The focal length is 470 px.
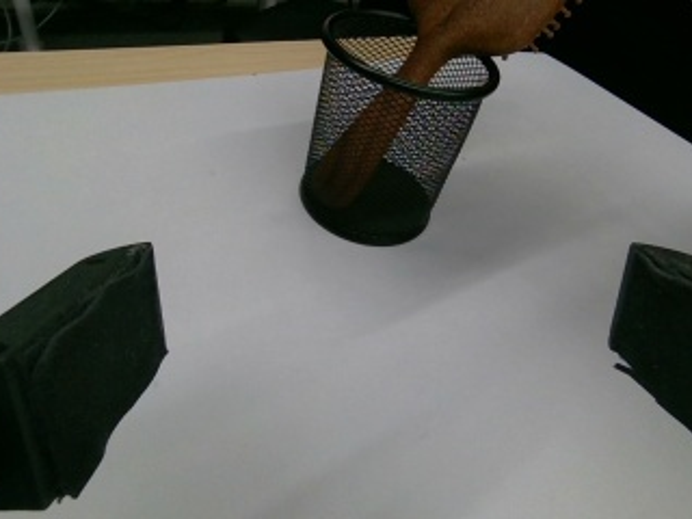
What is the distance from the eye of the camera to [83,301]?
68 mm

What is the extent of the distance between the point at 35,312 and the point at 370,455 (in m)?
0.146

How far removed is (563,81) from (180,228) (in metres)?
0.475

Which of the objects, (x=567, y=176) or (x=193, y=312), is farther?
(x=567, y=176)

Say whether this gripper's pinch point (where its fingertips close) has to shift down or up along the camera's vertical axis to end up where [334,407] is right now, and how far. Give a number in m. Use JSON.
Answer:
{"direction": "down", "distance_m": 0.055}

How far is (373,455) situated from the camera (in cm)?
18.3

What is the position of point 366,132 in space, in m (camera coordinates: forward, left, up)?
(0.224, -0.010, 0.061)

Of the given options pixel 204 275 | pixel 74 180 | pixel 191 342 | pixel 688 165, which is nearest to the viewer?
pixel 191 342

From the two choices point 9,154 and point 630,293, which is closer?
point 630,293

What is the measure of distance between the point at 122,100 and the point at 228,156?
0.290 feet

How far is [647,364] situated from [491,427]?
0.135 metres

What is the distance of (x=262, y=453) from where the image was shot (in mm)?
175

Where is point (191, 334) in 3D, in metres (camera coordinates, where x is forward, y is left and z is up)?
(0.203, 0.067, -0.032)

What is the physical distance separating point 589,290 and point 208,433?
23.1 cm

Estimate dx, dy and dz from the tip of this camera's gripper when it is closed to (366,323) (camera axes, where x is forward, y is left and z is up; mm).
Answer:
(115, 3, -25)

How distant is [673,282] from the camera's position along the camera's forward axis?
7.5 centimetres

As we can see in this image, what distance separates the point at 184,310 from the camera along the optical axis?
21.0 centimetres

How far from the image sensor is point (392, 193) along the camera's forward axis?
0.246 metres

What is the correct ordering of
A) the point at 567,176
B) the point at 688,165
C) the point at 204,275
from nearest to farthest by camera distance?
1. the point at 204,275
2. the point at 567,176
3. the point at 688,165

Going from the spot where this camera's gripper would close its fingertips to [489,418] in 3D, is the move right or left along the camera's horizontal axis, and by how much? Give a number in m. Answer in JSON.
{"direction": "right", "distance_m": 0.051}

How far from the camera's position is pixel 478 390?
21.5cm

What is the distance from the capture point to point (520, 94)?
468 millimetres

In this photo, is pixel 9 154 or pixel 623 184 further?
pixel 623 184

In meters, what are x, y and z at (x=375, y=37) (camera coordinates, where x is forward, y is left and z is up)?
(0.251, -0.016, 0.119)

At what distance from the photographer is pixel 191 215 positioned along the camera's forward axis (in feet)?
0.828

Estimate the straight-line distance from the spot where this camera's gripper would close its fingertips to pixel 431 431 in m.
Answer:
0.109

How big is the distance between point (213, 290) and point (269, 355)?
1.70 inches
